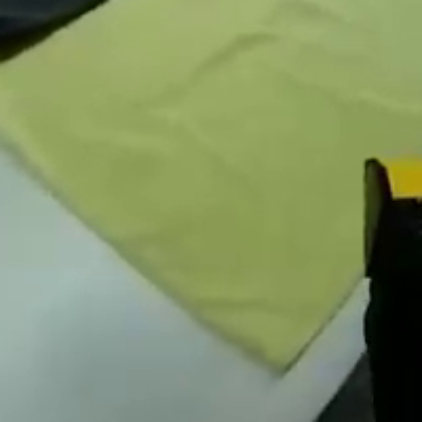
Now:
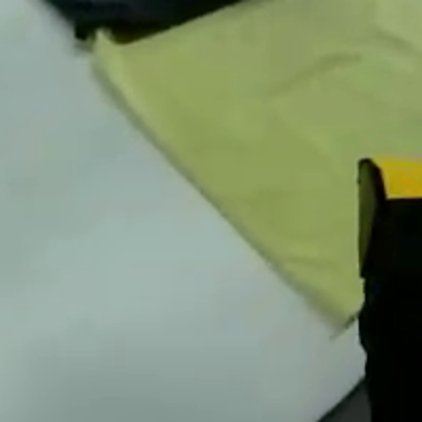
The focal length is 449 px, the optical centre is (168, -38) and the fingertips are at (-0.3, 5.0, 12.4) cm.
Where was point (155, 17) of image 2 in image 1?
[33, 25]
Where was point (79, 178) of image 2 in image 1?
out of view
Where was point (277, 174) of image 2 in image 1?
[184, 199]
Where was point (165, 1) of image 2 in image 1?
[46, 1]
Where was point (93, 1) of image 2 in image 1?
out of view
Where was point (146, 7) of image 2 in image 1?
[25, 12]
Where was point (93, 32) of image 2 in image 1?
out of view
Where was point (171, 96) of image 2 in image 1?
[55, 118]
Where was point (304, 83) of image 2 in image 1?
[210, 77]
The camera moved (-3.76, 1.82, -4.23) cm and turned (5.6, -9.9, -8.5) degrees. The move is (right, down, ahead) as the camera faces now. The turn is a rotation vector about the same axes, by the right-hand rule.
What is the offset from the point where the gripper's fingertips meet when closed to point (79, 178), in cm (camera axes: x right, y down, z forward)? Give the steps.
Match in image 1: out of view, so can't triangulate
Depth: about 21.1 cm
Right of the camera: about -4.7 cm
Down from the camera: about 11.2 cm
Offset = (right, down, depth) - fingertips = (-4.7, 11.2, 21.1) - (-0.3, 5.0, 12.4) = (-4.4, 6.2, 8.7) cm
Between the fingers? no
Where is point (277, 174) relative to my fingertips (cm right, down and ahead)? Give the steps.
Match in image 1: (184, 199)
Lens distortion: large, but it mostly cancels out here
Corrected for the turn = (184, 199) rotated by (-5.6, 9.9, 8.5) degrees = (224, 268)
Parallax in y = 268 - 174 = 94 px
Pixels from centre = 268 - (-38) = 306 px
Depth = (focal length * move down - pixels from centre * move ahead) / parallax = (449 * 1.82 - 306 * (-4.23)) / 94 = (817.18 - (-1294.38)) / 94 = 2111.56 / 94 = 22.5 cm
Right of the camera: about 6.0 cm
Down from the camera: about 11.8 cm
Offset = (right, down, depth) - fingertips = (6.0, 11.8, 22.5) - (-0.3, 5.0, 12.4) = (6.3, 6.8, 10.1) cm
Between the fingers? no
